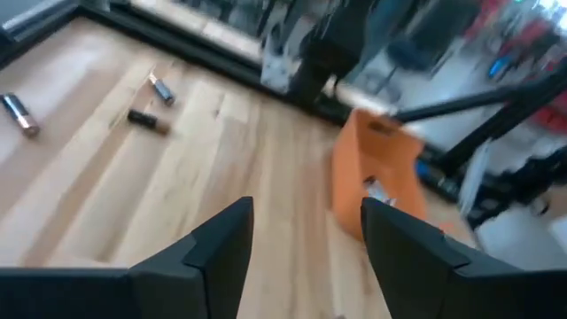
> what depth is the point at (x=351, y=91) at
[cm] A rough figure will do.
Approximately 65 cm.
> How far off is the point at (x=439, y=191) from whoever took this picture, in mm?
564 mm.
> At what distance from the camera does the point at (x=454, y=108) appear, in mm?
523 mm, roughly.
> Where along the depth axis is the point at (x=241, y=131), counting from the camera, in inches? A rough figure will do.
Somewhere near 17 in.
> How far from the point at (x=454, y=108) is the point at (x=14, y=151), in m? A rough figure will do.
Estimated: 0.62 m.
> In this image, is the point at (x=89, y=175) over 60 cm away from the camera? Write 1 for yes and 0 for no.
0
